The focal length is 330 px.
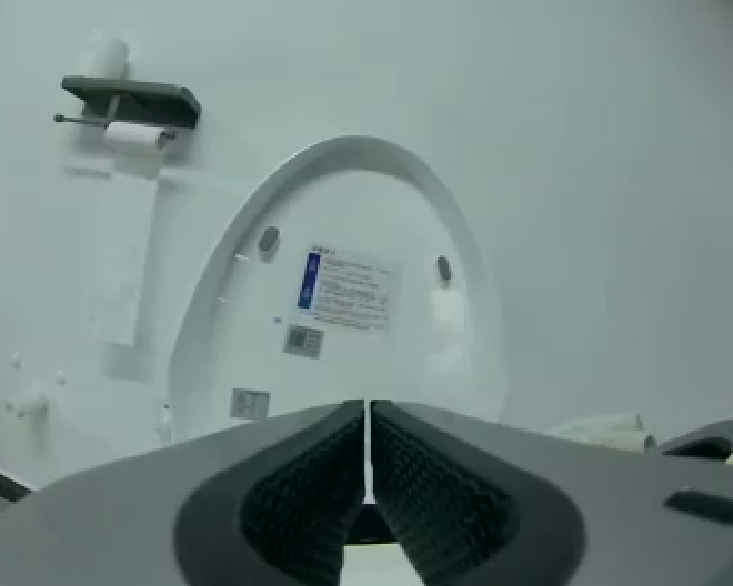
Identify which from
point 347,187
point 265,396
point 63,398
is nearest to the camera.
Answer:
point 265,396

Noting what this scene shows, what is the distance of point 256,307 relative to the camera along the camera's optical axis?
17.27 inches

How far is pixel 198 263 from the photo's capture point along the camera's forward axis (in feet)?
1.97

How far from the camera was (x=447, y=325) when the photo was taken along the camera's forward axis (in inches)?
19.58

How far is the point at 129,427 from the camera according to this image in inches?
24.39

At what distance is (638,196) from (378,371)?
829 millimetres

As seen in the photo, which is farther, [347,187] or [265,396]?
[347,187]

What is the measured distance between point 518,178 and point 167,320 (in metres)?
0.79

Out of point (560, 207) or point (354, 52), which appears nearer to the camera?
point (354, 52)

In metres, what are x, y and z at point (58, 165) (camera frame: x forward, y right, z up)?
(0.528, -0.661, 0.251)

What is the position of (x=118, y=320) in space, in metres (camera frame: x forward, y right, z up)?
(0.544, -0.459, -0.064)

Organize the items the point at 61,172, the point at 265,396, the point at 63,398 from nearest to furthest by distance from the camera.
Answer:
the point at 265,396 < the point at 61,172 < the point at 63,398

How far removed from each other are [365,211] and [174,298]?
1.352 ft

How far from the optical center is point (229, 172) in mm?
586

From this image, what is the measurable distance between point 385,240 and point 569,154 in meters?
0.55

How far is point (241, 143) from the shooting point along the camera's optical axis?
581mm

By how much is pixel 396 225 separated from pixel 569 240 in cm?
47.4

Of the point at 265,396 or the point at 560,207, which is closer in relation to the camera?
the point at 265,396

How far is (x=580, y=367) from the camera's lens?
2.461ft

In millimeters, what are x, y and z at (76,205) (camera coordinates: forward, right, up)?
(547, -602, 163)

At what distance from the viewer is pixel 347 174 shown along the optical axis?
1.594 feet

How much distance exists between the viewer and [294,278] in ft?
1.49

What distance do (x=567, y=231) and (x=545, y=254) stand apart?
0.273 feet
